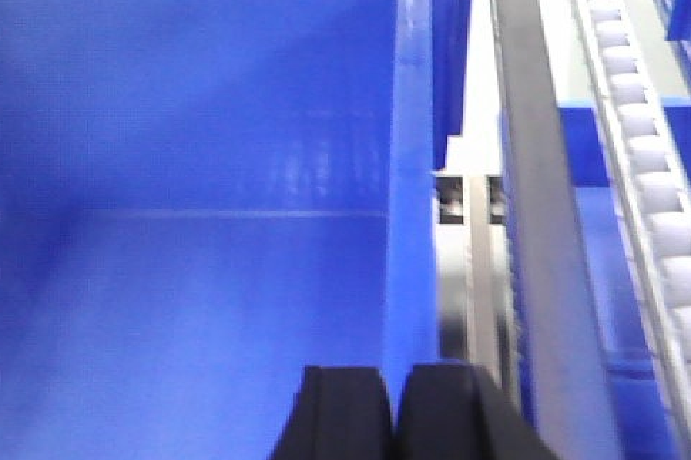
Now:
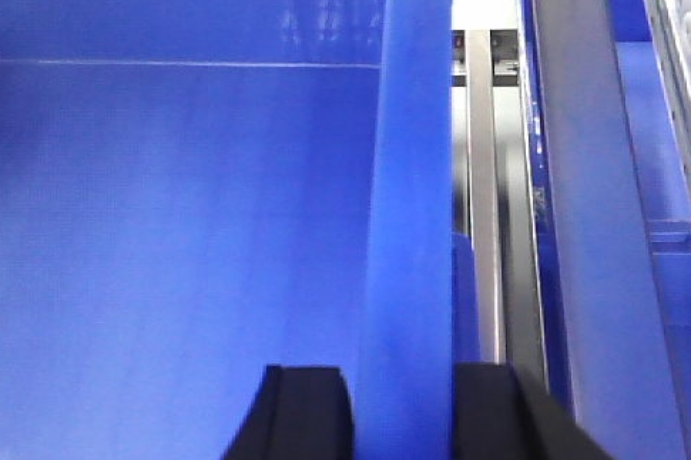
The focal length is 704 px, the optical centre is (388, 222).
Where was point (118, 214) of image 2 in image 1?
[171, 337]
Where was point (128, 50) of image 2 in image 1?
[184, 204]
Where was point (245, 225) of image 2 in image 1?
[275, 346]
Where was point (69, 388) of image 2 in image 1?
out of view
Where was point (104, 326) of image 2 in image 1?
[158, 430]
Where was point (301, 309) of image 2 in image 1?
hidden
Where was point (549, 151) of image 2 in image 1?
[522, 287]
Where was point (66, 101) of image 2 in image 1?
[131, 245]
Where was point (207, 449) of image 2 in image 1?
out of view
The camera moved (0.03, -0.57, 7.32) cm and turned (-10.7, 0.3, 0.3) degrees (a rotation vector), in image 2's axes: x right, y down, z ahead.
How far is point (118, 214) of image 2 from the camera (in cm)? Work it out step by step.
Match in image 1: (171, 337)
Lens distortion: small
Without the rotation = (171, 337) rotated by (10.7, -0.3, -0.3) degrees = (170, 206)
Disparity in x = 170 - 118 = 52 px
Pixels from centre = 170 - 388 = -218 px
Depth = (focal length · move right - pixels from centre · move ahead) / disparity = (704 · 0.03 - (-218) · 7.32) / 52 = (21.12 - (-1595.76)) / 52 = 1616.88 / 52 = 31.1 cm
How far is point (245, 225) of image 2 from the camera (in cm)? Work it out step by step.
Match in image 1: (275, 346)
Lens distortion: small
Without the rotation = (275, 346) rotated by (10.7, -0.3, -0.3) degrees = (273, 214)
Disparity in x = 273 - 245 = 28 px
Pixels from centre = 273 - 388 = -115 px
Depth = (focal length · move right - pixels from centre · move ahead) / disparity = (704 · 0.03 - (-115) · 7.32) / 28 = (21.12 - (-841.8)) / 28 = 862.92 / 28 = 30.8 cm
